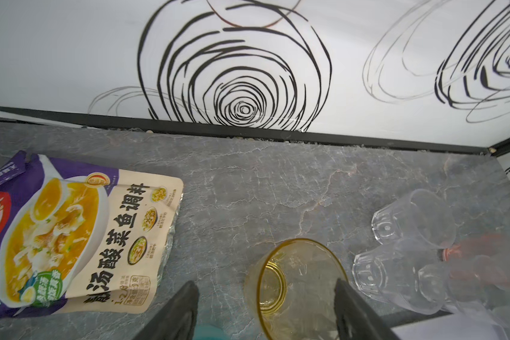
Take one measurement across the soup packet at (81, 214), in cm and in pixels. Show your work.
Physical size ≈ 16.8 cm
Opposite edges: (81, 162), (81, 310)
Size in the image = 310 − 162 = 148 px
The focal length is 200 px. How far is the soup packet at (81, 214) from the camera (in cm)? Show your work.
Depth = focal length × physical size ÷ size in the image = 200 × 16.8 ÷ 148 = 22.7 cm
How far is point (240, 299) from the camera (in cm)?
27.2
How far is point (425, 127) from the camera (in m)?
0.48
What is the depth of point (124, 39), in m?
0.26
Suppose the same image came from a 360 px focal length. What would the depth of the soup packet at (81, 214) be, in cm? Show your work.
Depth = focal length × physical size ÷ size in the image = 360 × 16.8 ÷ 148 = 40.9 cm
